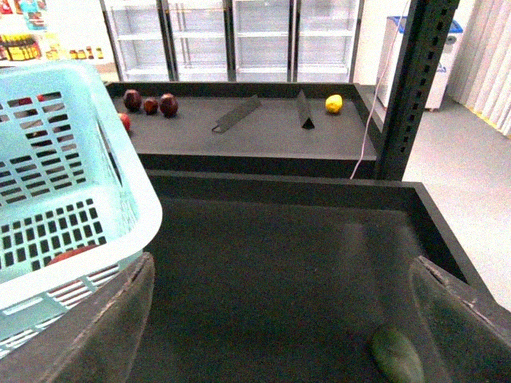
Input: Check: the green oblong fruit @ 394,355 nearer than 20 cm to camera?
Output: no
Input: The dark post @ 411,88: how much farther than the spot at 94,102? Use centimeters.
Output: ~30.8 cm
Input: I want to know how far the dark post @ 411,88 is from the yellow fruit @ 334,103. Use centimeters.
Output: ~64.9 cm
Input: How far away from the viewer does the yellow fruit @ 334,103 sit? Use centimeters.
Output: ~126.0 cm
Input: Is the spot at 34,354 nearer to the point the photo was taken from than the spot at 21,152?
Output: yes
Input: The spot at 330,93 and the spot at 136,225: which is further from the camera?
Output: the spot at 330,93
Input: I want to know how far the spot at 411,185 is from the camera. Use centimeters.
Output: ~73.9 cm
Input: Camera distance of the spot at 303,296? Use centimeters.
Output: ~56.3 cm
